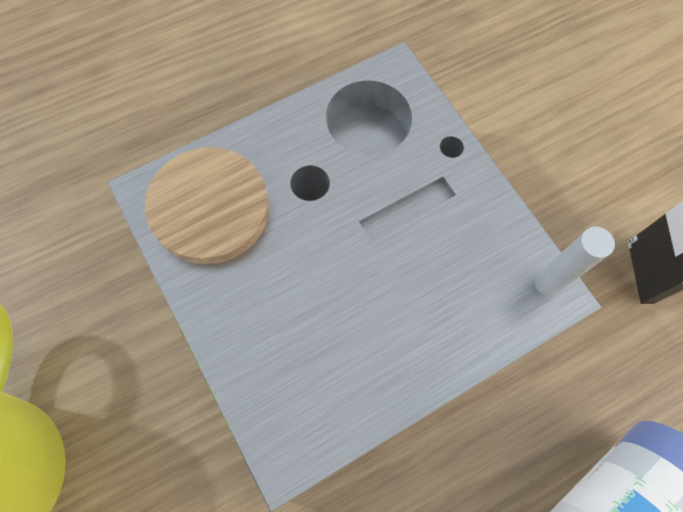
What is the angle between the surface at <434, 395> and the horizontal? 0°
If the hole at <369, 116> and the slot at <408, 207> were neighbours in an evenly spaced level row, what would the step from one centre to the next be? 0.051 metres
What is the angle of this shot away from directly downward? 19°
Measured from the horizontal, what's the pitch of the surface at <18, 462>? 85°
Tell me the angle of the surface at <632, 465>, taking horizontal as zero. 58°
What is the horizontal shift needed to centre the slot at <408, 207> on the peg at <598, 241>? 0.070 metres
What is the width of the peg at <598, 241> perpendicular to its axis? 0.012 metres
